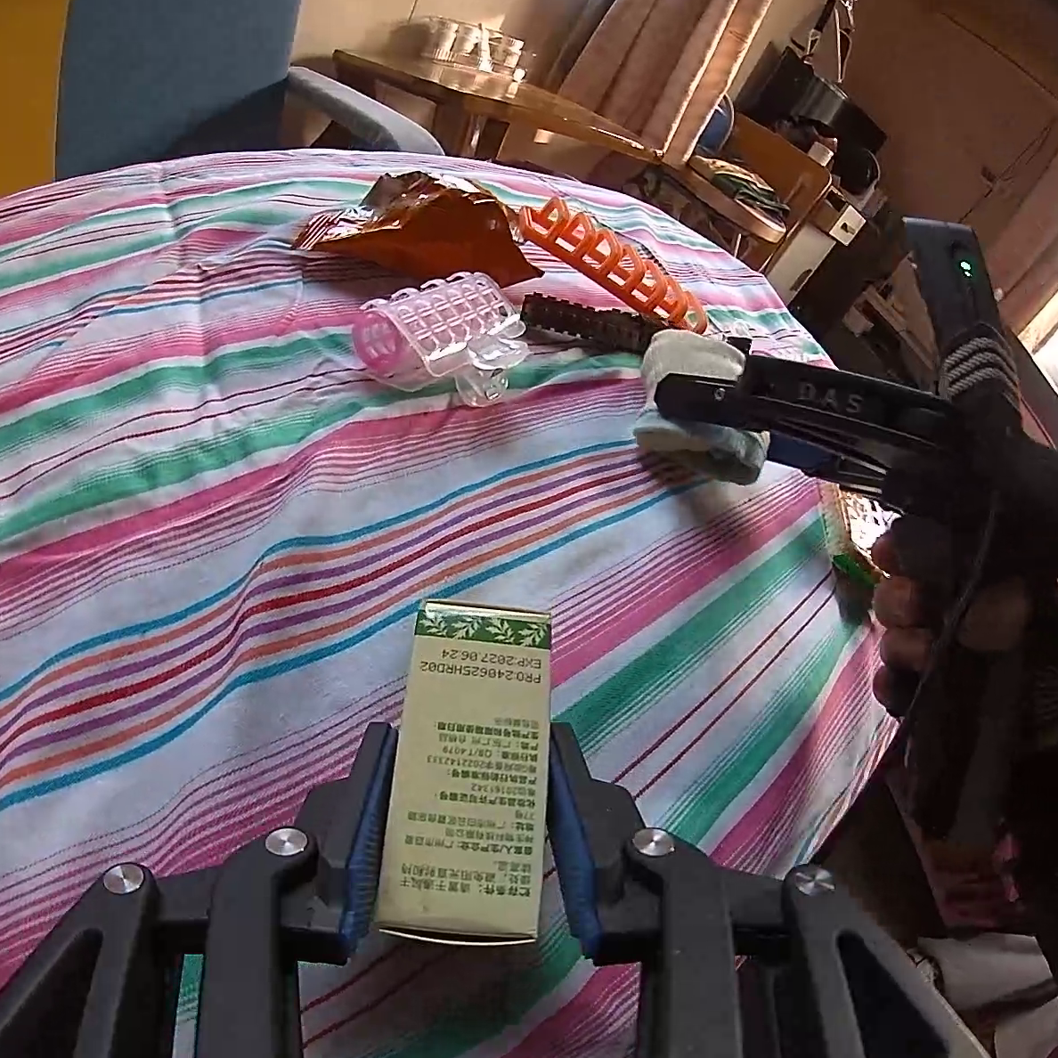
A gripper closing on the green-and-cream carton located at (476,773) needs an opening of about 2.9 cm.
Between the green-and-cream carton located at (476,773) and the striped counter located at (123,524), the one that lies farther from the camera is the striped counter.
